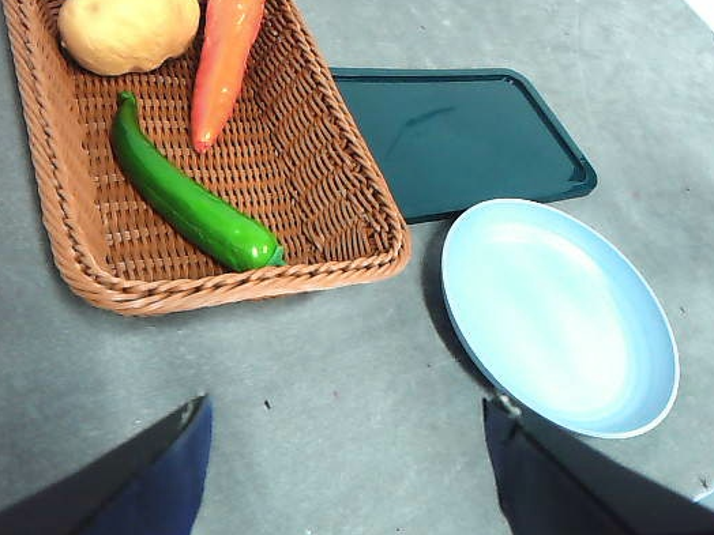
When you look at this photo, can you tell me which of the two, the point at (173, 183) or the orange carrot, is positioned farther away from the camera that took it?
The orange carrot.
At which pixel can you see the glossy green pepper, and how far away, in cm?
(188, 203), 35.0 cm
